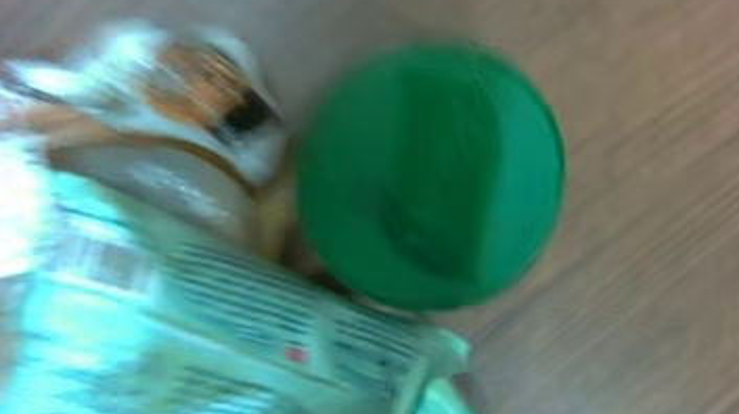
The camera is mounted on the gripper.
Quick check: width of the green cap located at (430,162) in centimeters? About 6.6 cm across.
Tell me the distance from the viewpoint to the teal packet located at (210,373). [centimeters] Depth: 18.8 cm.
